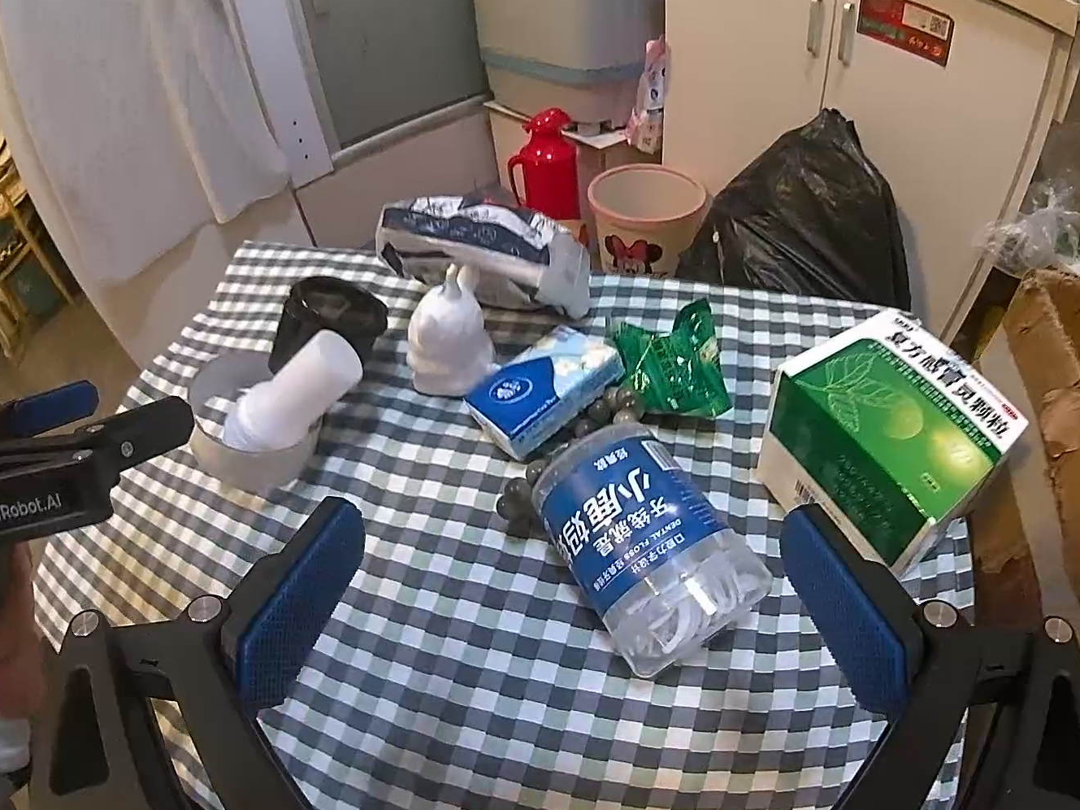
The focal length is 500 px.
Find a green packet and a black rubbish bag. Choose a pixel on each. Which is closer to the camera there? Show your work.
Green packet: at (676, 375), depth ≈ 24.9 cm
Black rubbish bag: at (807, 221), depth ≈ 67.0 cm
Depths: 24.9 < 67.0
Closer: green packet
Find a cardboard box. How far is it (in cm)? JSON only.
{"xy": [883, 427], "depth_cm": 15.7}
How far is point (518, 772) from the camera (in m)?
0.149
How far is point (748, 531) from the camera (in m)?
0.215
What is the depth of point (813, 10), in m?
0.557
